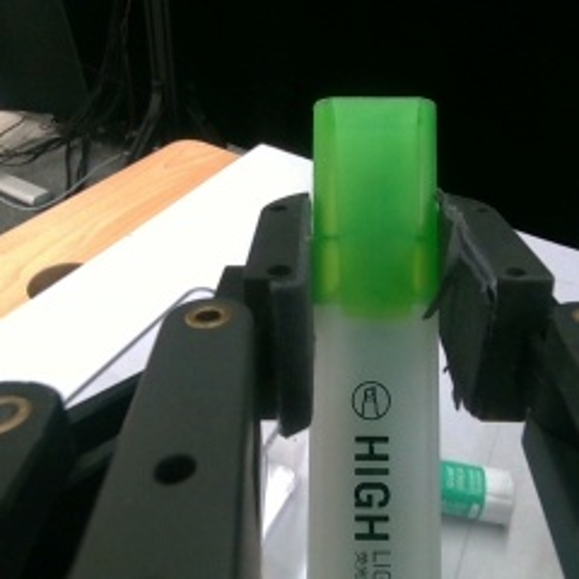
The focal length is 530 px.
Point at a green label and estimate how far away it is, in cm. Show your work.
Location: (464, 481)
Endpoints: (464, 464), (464, 517)
Size in pixels = 517 − 464 = 53 px
Actual size ≈ 2.4 cm
Depth = focal length × actual size / size in pixels = 530 × 2.4 / 53 = 24.0 cm
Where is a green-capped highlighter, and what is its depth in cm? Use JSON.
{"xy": [392, 136], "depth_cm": 9.0}
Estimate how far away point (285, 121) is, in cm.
124.1
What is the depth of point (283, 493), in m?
0.26
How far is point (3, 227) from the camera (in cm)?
137.4
